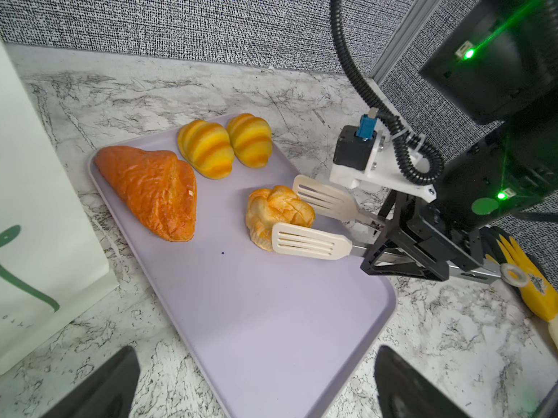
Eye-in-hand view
fingers to the twisted bun near [275, 214] forward along the approach axis: 20.5 cm
the tray near [272, 318] L-R distance from jaws: 2.4 cm right
the twisted bun near [275, 214] L/R of the fingertips: Right
the tray near [272, 318] approach depth from the gripper tips: 14.3 cm
